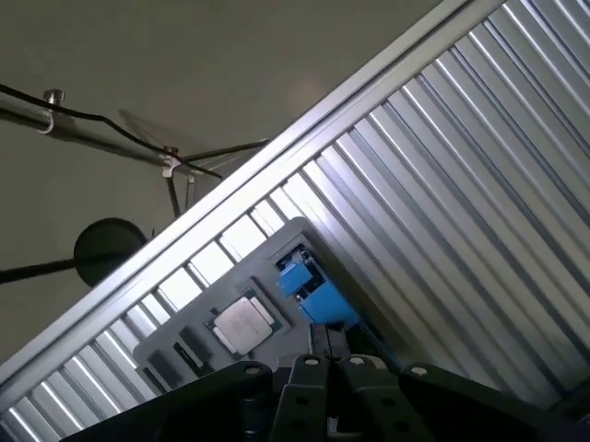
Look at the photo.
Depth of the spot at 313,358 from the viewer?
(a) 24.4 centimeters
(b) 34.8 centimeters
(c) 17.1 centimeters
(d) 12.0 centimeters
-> (d) 12.0 centimeters
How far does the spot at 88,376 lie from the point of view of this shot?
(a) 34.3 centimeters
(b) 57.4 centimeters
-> (a) 34.3 centimeters
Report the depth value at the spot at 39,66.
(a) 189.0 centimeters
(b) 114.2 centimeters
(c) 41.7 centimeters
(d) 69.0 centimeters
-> (b) 114.2 centimeters
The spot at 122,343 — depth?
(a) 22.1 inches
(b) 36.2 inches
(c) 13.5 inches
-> (c) 13.5 inches
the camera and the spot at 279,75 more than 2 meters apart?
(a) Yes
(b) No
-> (b) No
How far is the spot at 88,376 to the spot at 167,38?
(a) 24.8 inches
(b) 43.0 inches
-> (b) 43.0 inches
